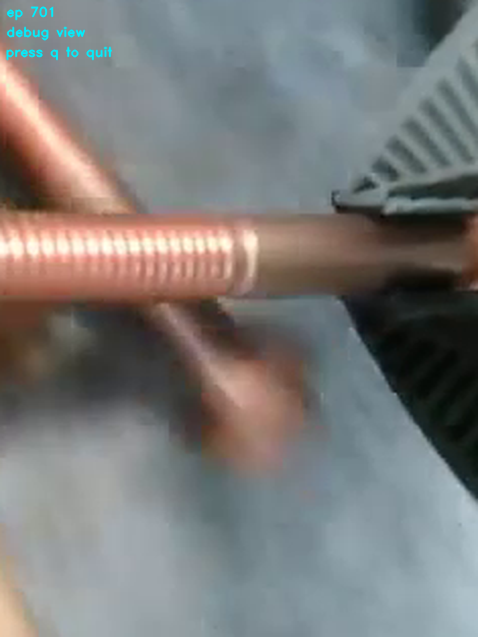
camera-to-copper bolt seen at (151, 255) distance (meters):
0.103
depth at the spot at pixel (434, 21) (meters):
0.142
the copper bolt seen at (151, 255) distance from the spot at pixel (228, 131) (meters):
0.036
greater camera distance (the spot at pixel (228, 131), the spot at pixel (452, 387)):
spot at pixel (228, 131)
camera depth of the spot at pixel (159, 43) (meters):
0.126
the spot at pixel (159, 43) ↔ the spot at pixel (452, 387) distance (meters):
0.061
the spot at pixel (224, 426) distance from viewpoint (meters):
0.125
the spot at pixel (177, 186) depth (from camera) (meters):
0.130
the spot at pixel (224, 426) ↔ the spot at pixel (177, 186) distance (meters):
0.034
